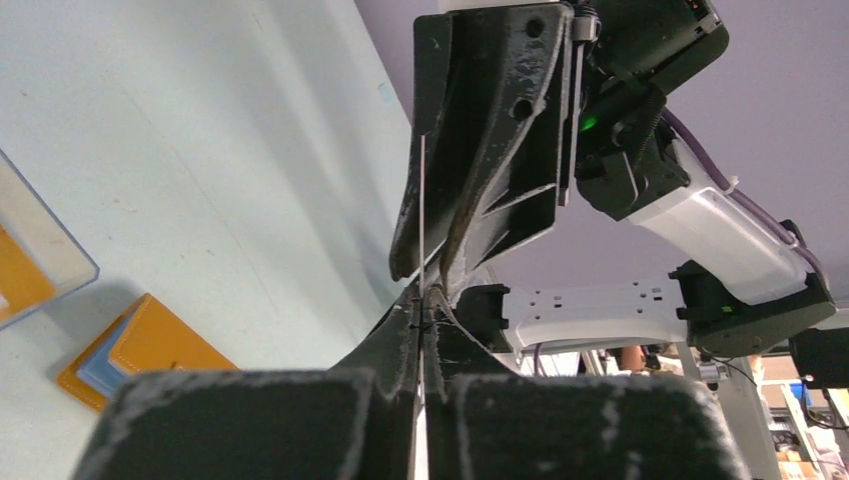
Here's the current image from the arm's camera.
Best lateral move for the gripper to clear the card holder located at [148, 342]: right.
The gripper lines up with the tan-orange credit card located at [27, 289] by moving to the left.
